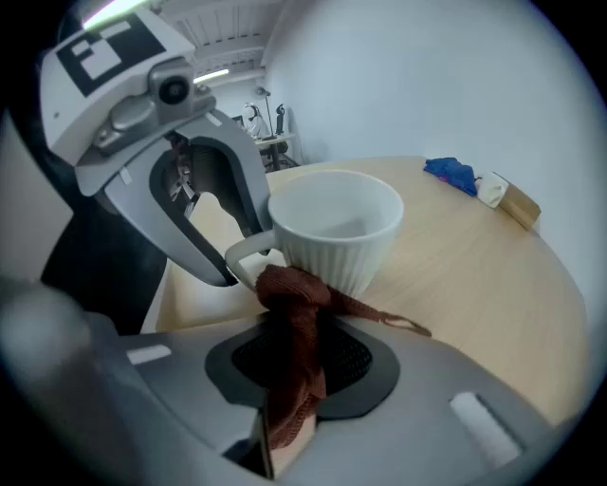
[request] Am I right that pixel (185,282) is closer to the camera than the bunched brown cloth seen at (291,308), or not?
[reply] no
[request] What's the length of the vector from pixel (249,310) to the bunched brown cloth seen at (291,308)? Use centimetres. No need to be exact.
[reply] 7 cm
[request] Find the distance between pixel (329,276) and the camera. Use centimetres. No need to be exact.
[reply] 9 cm
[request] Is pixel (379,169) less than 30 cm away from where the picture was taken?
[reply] no
